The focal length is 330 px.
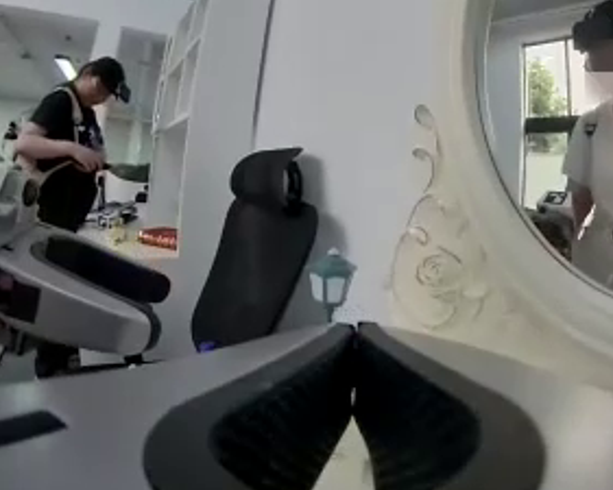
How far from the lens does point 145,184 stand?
2285 mm

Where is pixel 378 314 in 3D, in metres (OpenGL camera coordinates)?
(0.128, -0.130, -0.603)

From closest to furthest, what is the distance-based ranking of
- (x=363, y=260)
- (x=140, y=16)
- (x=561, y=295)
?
(x=561, y=295)
(x=363, y=260)
(x=140, y=16)

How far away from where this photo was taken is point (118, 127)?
348.7 centimetres

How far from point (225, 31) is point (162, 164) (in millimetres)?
855

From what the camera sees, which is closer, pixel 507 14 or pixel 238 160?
pixel 507 14

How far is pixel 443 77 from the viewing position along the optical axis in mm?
363

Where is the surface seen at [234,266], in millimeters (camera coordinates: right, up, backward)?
(-198, -63, -934)

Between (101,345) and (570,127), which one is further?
(570,127)

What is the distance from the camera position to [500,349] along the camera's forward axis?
34.4 centimetres

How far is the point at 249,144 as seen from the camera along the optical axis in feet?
4.023

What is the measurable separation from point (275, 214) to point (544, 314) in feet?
2.084

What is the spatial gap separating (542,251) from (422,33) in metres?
0.436

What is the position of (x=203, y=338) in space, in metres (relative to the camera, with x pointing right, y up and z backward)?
(-0.292, -0.271, -0.959)

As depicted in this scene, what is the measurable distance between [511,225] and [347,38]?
0.638 metres

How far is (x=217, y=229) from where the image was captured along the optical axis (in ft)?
3.993

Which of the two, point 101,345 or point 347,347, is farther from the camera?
point 101,345

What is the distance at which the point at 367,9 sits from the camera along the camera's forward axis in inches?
24.38

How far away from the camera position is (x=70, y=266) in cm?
21.2

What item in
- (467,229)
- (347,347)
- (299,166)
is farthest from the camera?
(299,166)

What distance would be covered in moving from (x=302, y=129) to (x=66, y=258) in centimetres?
79.0

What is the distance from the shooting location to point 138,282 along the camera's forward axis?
25.5 cm

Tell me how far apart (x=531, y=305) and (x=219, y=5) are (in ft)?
4.443
